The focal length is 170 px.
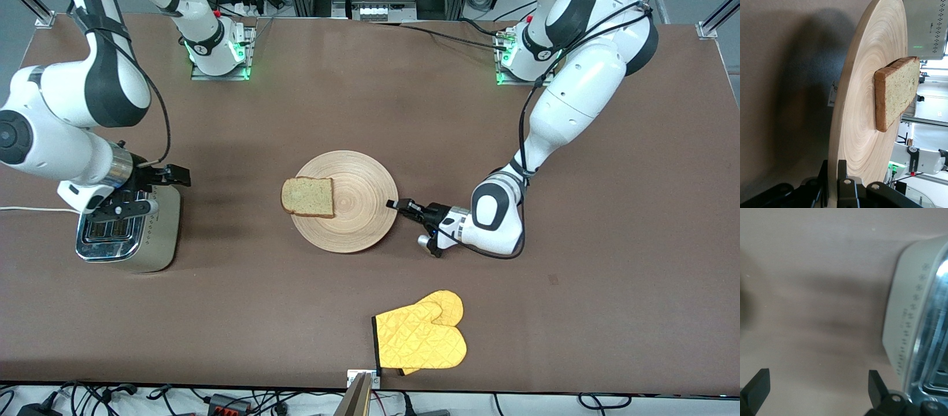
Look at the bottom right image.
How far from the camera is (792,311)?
15.62 inches

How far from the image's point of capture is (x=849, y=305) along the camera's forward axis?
38.9cm

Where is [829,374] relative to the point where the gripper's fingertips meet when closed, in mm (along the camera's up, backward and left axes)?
(-108, -287, 15)

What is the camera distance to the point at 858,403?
47.7 centimetres

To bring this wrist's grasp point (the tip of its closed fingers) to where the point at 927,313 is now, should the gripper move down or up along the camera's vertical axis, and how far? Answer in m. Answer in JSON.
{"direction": "up", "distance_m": 0.059}

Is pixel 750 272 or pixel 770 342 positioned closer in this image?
pixel 750 272

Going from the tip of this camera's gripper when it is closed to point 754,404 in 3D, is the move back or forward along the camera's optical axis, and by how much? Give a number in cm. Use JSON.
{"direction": "back", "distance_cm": 4.7}

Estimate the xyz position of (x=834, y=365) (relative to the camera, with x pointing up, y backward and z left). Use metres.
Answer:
(-0.141, -0.440, 0.026)

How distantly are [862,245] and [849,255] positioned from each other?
0.107 ft

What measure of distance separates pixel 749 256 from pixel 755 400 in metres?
0.34

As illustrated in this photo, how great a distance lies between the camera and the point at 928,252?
0.732 ft

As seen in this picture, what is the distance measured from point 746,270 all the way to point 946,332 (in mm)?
400

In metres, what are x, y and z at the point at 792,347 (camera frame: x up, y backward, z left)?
(-0.090, -0.426, 0.133)

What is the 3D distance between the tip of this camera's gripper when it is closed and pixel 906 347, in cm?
13.6

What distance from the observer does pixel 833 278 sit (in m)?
0.37

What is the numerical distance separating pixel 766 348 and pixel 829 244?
0.31m

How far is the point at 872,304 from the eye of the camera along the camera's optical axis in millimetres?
387

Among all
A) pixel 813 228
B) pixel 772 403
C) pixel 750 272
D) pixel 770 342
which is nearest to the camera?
pixel 813 228

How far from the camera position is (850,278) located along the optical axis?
14.57 inches

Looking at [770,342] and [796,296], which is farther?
[770,342]

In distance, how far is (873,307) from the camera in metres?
0.39

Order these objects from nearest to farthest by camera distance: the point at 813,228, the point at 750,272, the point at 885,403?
the point at 885,403 < the point at 813,228 < the point at 750,272

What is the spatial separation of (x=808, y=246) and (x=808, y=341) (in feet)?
0.74

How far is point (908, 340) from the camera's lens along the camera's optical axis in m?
0.24

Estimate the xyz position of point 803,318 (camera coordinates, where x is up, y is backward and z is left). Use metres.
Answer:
(-0.015, -0.401, 0.098)

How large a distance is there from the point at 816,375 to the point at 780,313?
196mm

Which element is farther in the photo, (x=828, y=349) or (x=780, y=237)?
(x=828, y=349)
